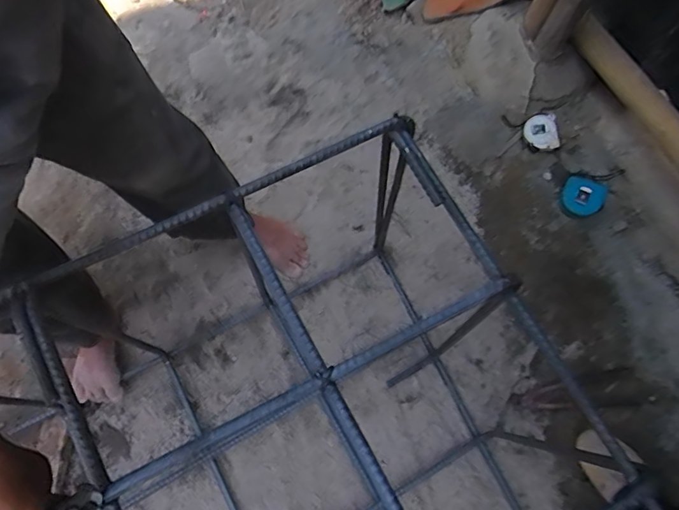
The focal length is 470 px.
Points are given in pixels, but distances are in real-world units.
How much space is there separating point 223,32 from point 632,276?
102.8 cm

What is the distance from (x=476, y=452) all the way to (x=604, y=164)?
23.12 inches

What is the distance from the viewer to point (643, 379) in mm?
822

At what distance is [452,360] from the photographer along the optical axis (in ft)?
2.958

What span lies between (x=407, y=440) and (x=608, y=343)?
0.400m

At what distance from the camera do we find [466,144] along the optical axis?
101.0 centimetres

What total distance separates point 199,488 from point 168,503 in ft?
0.197

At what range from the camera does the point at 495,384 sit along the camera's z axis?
88.6 cm

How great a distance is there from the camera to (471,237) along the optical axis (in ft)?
1.710

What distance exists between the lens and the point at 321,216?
1.027 meters

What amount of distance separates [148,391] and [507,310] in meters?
0.710

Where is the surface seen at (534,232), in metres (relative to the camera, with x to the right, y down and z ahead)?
(0.371, -0.043, 0.895)

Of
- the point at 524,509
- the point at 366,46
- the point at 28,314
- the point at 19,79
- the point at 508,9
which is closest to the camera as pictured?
the point at 19,79

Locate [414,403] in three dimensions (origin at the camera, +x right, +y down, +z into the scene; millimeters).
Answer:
(141, 280, 884)

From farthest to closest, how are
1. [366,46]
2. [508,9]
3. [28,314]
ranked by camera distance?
[366,46] > [508,9] > [28,314]

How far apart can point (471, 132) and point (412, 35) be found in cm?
29.0

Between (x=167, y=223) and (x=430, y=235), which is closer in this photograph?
(x=167, y=223)

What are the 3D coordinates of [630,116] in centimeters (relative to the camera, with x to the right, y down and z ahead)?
(51.4, -24.4, 83.0)

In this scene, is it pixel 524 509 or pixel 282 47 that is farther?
pixel 282 47

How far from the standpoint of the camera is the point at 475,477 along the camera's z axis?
830 millimetres

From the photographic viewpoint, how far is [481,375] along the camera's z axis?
0.894 metres

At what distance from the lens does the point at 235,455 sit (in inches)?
34.18

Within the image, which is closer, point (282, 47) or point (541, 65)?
point (541, 65)
